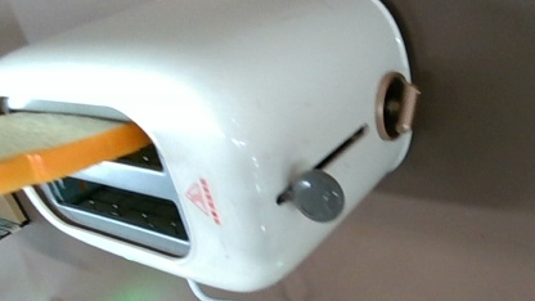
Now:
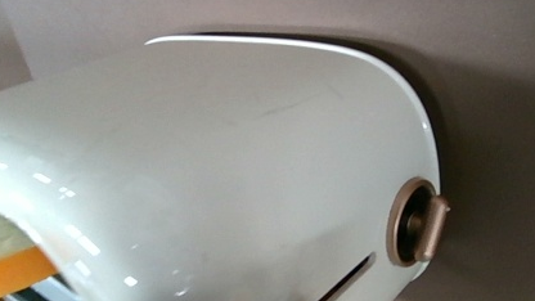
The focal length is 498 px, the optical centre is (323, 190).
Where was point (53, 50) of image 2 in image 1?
[55, 24]
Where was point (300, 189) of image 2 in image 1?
[312, 68]
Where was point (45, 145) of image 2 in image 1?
[124, 49]
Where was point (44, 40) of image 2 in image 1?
[46, 15]
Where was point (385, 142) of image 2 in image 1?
[367, 42]
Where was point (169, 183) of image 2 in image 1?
[225, 60]
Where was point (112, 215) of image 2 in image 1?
[191, 79]
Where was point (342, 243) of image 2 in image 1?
[344, 111]
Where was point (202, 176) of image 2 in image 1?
[246, 56]
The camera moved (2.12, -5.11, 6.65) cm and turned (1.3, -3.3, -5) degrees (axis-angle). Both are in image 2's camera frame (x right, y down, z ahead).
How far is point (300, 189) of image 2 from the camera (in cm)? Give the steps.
In image 1: (312, 68)
Lens distortion: small
With the camera's turn undone = (312, 68) rotated by (-1.3, 3.3, 5) degrees = (351, 81)
Disparity in y = 81 - 189 = -108 px
Pixels from centre = 81 - 190 = -109 px
Depth = (focal length * move down - pixels from centre * move ahead) / disparity = (498 * (-5.11) - (-109) * 6.65) / (-108) = (-2544.78 - (-724.85)) / (-108) = -1819.93 / (-108) = 16.9 cm
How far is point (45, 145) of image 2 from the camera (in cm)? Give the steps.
In image 1: (124, 49)
Lens distortion: small
With the camera's turn undone = (124, 49) rotated by (-1.3, 3.3, 5) degrees = (170, 49)
Disparity in x = 170 - 45 = 125 px
Pixels from centre = 170 - 323 = -153 px
Depth = (focal length * move right - pixels from centre * move ahead) / disparity = (498 * 2.12 - (-153) * 6.65) / 125 = (1055.76 - (-1017.45)) / 125 = 2073.21 / 125 = 16.6 cm
